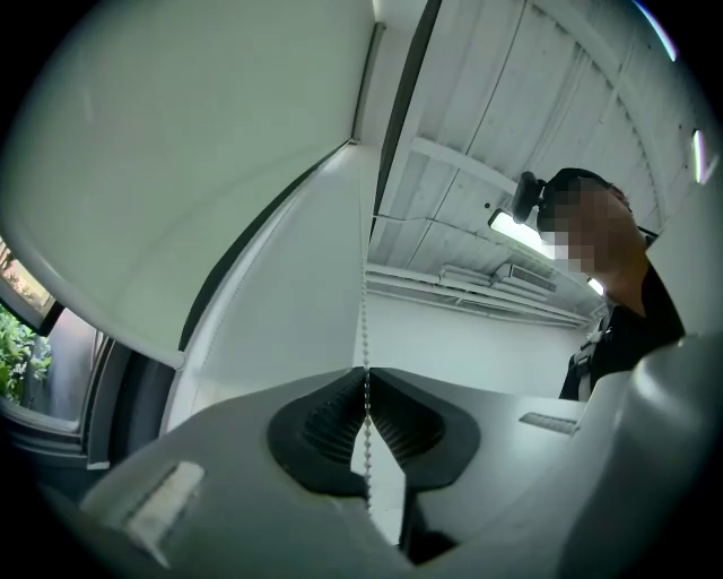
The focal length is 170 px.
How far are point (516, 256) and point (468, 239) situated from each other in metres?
0.80

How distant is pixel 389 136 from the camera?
37.30 inches

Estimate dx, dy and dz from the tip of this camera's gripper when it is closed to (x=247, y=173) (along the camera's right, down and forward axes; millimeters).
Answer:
(-195, -239, 109)

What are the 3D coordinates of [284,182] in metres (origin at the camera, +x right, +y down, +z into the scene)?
(-0.182, -0.244, 0.344)

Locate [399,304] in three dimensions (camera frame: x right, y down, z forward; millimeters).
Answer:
(471, 229, 2114)

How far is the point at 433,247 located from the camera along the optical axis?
1.86m

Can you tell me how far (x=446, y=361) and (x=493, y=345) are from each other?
0.86 metres

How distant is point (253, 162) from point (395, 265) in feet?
6.71

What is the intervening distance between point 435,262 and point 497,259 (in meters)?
0.83

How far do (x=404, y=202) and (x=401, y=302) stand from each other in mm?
1187

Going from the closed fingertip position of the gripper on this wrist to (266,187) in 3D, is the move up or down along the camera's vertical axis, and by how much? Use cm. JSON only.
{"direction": "up", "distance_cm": 24.9}

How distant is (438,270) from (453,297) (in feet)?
1.37

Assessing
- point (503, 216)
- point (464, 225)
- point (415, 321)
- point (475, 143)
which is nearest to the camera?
point (475, 143)

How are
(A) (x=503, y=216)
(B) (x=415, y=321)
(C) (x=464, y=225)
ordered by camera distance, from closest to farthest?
1. (A) (x=503, y=216)
2. (C) (x=464, y=225)
3. (B) (x=415, y=321)

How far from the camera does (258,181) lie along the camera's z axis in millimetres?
251

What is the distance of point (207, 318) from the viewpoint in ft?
0.63

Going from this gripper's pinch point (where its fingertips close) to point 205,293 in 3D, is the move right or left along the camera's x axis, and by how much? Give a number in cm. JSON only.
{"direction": "left", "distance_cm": 23.6}

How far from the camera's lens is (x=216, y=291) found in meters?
0.22

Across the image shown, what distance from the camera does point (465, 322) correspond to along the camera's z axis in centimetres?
212.9

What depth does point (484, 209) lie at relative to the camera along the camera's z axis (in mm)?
1387

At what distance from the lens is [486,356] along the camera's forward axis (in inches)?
75.51

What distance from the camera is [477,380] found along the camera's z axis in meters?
1.75

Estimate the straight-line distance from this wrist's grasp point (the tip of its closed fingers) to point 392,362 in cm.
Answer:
183.5

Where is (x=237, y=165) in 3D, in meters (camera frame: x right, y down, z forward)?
(-0.185, -0.181, 0.189)

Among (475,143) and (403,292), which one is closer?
(475,143)

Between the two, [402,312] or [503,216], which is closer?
[503,216]
